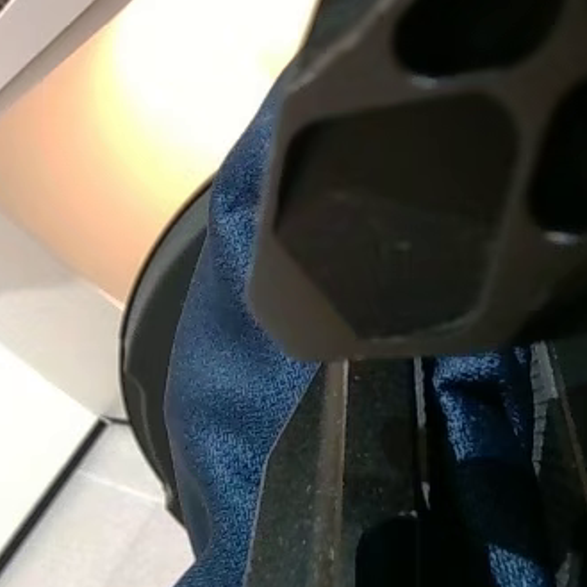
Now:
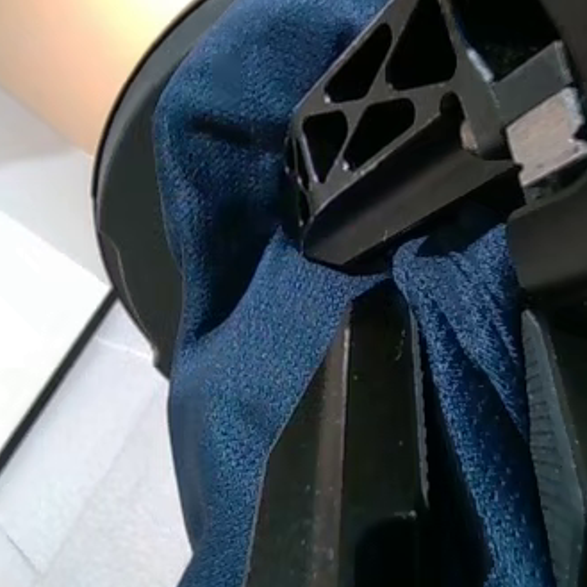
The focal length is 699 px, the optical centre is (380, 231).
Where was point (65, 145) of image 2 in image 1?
[70, 276]
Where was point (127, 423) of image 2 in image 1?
[110, 565]
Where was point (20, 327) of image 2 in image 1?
[3, 459]
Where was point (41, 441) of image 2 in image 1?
[15, 585]
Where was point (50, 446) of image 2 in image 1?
out of view
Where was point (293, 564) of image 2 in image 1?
on the gripper
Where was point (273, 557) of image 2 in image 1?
on the gripper
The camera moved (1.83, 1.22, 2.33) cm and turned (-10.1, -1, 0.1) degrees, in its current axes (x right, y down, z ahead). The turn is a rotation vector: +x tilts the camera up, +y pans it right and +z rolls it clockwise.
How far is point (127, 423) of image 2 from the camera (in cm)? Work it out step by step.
Same point in image 1: (110, 565)
Lens distortion: too large to triangulate
Estimated depth ~ 136.9 cm
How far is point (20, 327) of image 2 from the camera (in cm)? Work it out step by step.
Same point in image 1: (3, 459)
Lens distortion: too large to triangulate
Estimated depth ~ 162.3 cm
